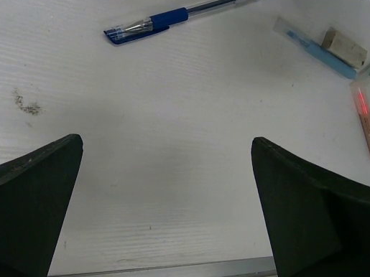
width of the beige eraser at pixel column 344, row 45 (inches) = 0.9
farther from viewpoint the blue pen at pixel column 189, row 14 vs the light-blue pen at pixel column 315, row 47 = light-blue pen
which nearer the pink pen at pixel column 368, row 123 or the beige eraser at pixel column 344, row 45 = beige eraser
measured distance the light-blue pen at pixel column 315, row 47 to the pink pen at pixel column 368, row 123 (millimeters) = 128
